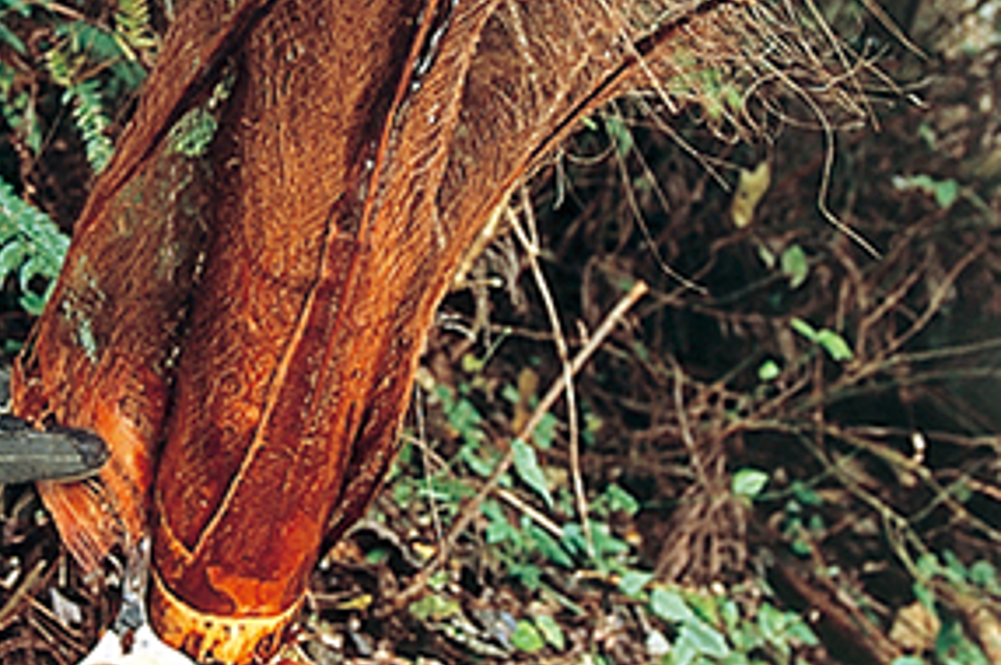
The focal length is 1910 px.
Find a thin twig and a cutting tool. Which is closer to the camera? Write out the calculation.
Thin twig: at (523, 439), depth ≈ 148.2 cm
Cutting tool: at (134, 600), depth ≈ 99.9 cm
Depths: 99.9 < 148.2
Closer: cutting tool
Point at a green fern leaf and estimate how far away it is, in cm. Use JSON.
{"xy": [127, 1], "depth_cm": 127.9}
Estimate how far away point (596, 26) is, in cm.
101.0
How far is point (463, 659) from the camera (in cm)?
147.1
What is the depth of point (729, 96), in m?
1.036
